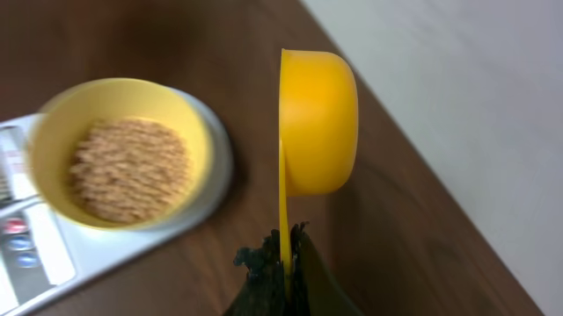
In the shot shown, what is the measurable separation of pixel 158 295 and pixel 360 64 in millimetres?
406

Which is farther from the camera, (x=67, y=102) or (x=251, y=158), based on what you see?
(x=251, y=158)

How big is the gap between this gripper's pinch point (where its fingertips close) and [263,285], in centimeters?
2.7

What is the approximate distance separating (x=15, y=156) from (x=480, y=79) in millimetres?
474

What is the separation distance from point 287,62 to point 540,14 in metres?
0.313

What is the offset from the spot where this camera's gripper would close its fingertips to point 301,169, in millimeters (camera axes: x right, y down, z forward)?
(8, -30, 10)

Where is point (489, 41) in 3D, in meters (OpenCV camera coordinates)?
(0.231, -0.126, 0.310)

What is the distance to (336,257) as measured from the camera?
0.318m

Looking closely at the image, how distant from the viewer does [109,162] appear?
0.765 feet

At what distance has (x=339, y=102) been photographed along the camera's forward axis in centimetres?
10.1

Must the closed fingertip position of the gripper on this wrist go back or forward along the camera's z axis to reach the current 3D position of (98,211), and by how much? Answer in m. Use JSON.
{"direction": "forward", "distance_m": 0.124}

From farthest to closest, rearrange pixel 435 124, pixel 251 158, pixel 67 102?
pixel 435 124 → pixel 251 158 → pixel 67 102

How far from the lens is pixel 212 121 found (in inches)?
11.45

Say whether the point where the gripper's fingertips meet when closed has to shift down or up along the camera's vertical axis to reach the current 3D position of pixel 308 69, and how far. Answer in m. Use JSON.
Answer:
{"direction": "up", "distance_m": 0.067}

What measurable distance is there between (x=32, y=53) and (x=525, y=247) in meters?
0.629

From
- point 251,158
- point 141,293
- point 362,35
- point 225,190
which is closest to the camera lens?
point 141,293

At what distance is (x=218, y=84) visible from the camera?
35.8 cm

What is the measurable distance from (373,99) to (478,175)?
177 mm

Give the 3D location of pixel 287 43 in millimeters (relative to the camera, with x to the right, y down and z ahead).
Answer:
(13, -171, 430)

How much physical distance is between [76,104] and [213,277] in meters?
0.187

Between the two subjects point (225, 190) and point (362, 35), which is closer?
point (225, 190)

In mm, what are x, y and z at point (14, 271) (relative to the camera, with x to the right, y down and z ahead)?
(-195, 85, 209)

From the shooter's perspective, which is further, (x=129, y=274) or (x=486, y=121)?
(x=486, y=121)

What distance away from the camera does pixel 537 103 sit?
302 millimetres

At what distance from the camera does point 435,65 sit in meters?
0.363

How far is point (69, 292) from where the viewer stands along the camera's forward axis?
228mm

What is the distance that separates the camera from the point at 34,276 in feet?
0.690
